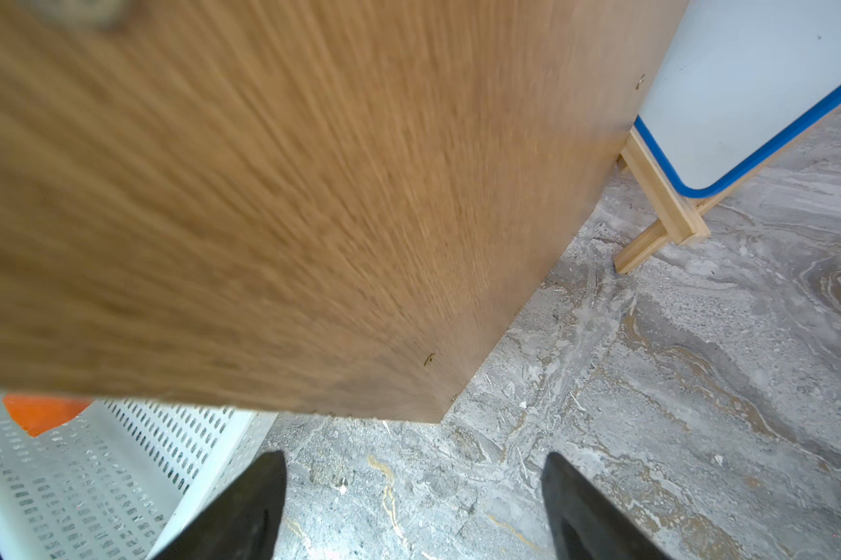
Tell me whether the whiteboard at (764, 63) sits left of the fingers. no
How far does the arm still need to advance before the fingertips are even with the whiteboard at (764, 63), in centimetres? Close to 17 cm.
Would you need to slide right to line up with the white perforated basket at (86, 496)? no
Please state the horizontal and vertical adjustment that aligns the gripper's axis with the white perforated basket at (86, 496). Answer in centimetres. Shift 33 cm left and 23 cm down.
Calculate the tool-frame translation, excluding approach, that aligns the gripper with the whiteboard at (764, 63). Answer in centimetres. Move the gripper 21 cm right and 11 cm up.
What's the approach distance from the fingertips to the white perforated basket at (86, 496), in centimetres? Close to 14 cm.
